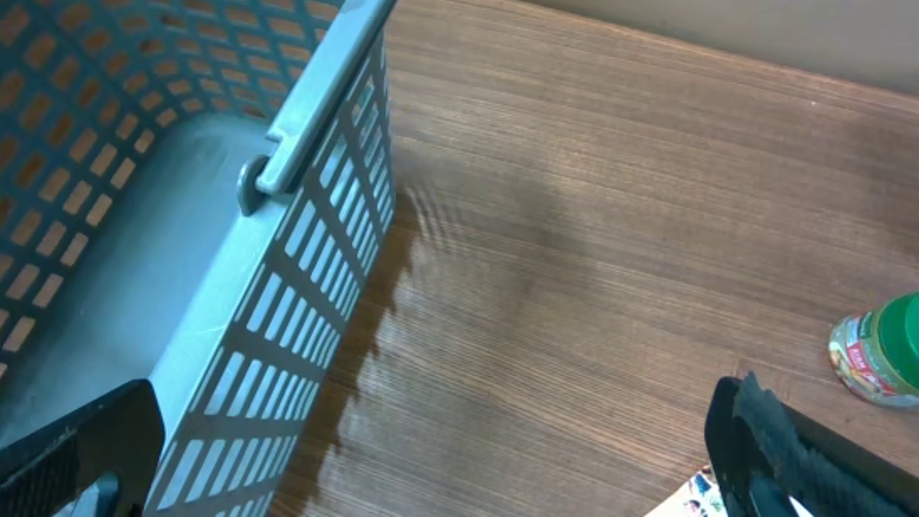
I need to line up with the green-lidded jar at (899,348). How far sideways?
right 28.5 centimeters
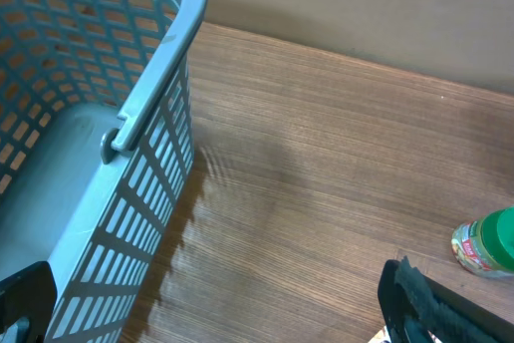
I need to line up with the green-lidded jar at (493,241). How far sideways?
right 28.5 centimeters
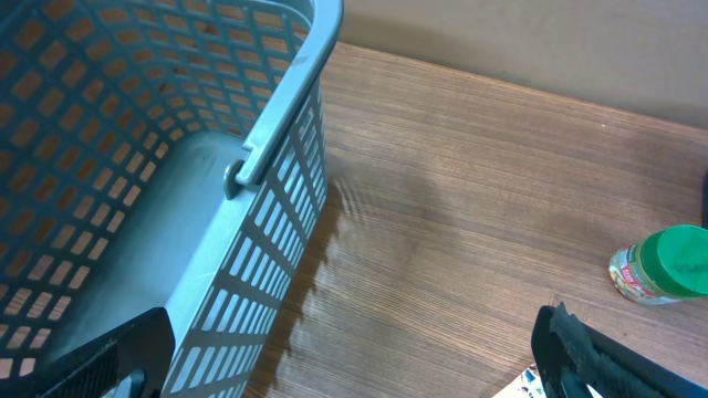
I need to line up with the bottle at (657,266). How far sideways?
right 28.5 centimeters
